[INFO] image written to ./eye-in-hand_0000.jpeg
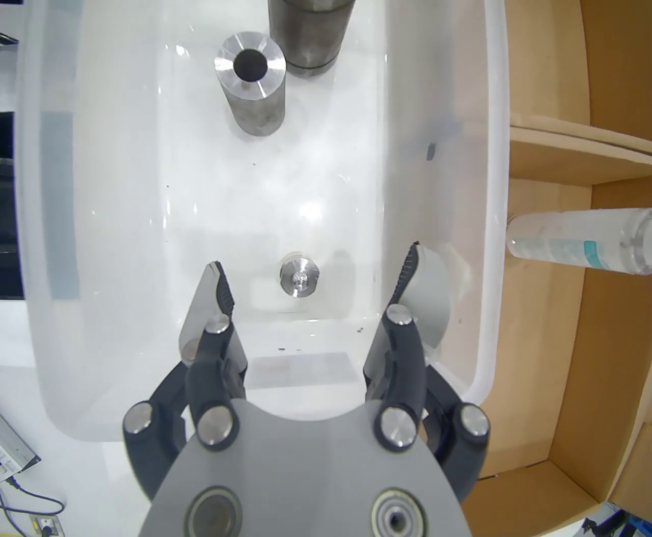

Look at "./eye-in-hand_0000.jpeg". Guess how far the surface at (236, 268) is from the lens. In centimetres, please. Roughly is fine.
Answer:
Roughly 19cm.
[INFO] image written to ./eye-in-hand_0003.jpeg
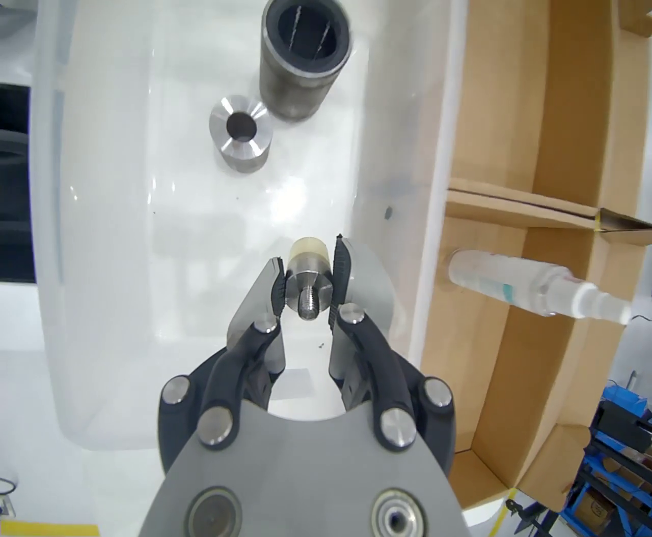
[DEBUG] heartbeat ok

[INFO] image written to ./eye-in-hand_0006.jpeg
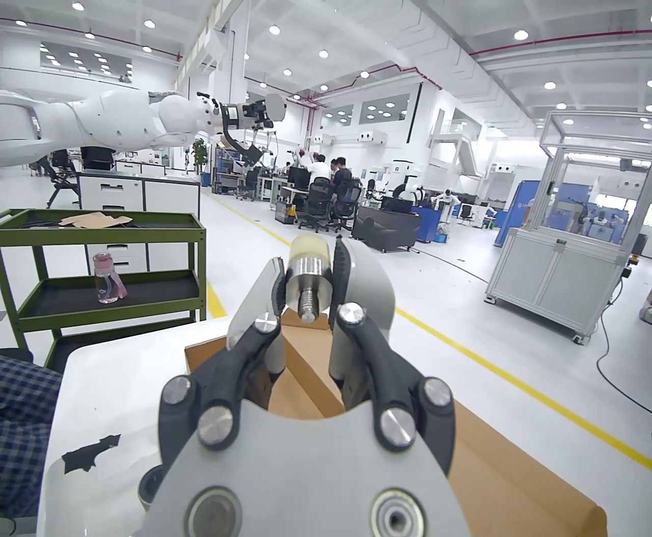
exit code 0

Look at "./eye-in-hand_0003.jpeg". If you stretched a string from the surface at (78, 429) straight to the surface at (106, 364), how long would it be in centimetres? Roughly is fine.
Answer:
Roughly 8cm.
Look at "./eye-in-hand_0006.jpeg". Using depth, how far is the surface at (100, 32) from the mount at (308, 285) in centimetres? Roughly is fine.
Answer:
The distance is about 843cm.
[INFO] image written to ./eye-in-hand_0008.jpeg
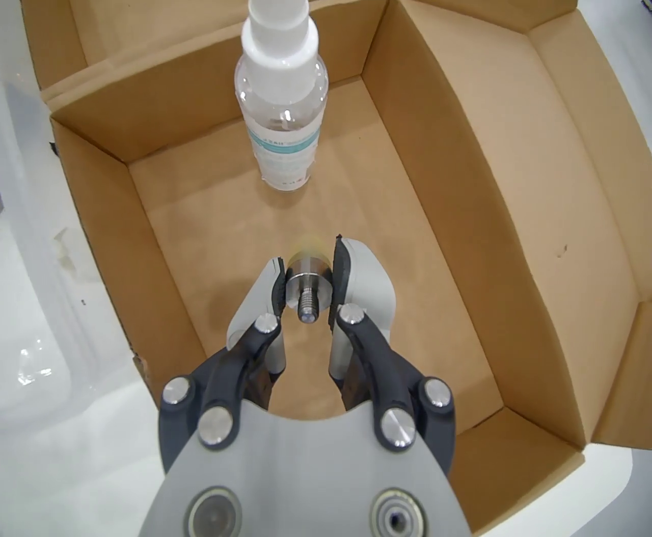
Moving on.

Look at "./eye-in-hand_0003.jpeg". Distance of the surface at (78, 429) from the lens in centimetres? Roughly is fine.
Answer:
Looks like 20cm.
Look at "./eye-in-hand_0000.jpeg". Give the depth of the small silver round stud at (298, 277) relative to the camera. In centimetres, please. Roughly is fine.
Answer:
About 15cm from the camera.
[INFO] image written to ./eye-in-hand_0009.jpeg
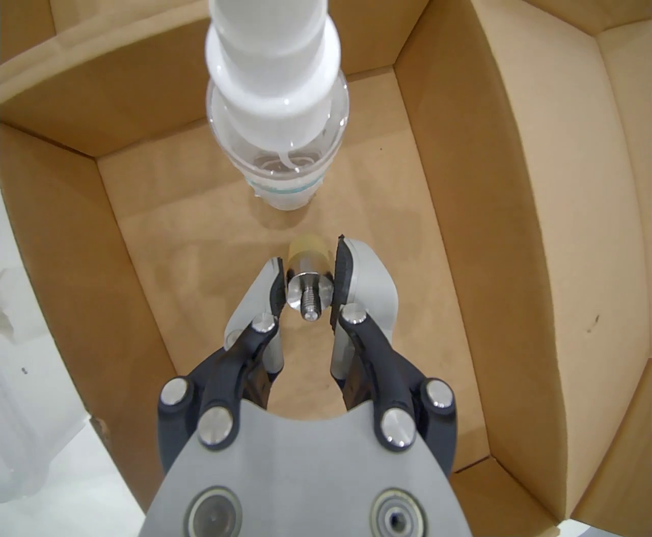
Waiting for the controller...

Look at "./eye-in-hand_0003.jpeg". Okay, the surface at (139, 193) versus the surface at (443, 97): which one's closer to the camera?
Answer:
Should be the surface at (443, 97).
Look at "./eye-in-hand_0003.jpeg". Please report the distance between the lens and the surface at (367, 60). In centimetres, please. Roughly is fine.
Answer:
Approximately 20cm.
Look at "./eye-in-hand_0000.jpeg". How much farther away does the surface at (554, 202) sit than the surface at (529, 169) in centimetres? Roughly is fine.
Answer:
Depth difference is 3cm.
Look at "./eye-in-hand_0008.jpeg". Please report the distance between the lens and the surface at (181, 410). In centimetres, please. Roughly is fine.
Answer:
6cm.
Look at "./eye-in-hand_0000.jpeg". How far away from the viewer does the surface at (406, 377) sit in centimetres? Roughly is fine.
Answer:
Roughly 7cm.
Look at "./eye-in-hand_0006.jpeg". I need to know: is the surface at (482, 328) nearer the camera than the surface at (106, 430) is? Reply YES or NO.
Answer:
NO
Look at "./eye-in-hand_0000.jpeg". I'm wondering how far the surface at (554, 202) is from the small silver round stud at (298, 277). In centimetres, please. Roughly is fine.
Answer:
Approximately 25cm.
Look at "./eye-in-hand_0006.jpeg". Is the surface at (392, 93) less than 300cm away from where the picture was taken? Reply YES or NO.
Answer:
NO
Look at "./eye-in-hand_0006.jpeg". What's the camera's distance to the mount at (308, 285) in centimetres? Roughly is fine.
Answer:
The depth is 12cm.
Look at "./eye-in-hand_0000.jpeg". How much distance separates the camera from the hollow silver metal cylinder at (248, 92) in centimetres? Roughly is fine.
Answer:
About 13cm from the camera.
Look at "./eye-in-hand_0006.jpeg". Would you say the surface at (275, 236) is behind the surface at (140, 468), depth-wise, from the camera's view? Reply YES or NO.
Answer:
YES
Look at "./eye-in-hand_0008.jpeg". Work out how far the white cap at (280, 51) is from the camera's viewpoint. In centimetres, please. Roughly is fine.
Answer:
8cm, roughly.
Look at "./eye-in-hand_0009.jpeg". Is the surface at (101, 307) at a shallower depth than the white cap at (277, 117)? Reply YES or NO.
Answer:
NO
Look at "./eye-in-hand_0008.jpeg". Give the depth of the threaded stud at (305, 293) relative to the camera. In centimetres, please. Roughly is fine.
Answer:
Around 11cm.
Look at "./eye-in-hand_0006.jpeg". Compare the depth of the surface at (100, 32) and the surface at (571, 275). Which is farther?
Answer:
The more distant is the surface at (100, 32).
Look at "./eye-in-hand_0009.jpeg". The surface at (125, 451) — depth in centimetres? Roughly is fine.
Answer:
The depth is 10cm.
